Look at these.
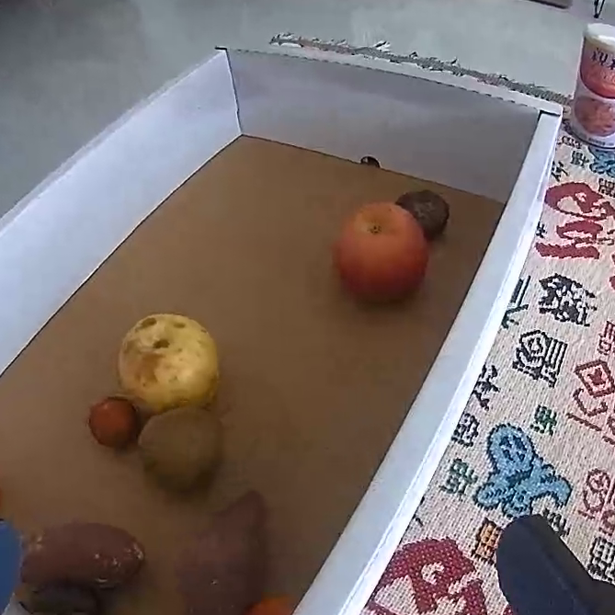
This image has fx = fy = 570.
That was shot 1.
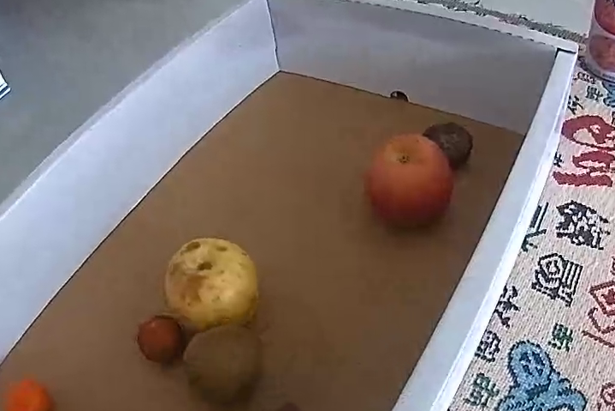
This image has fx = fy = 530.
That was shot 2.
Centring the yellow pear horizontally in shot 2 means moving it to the right.
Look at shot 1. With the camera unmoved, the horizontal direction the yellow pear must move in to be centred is right.
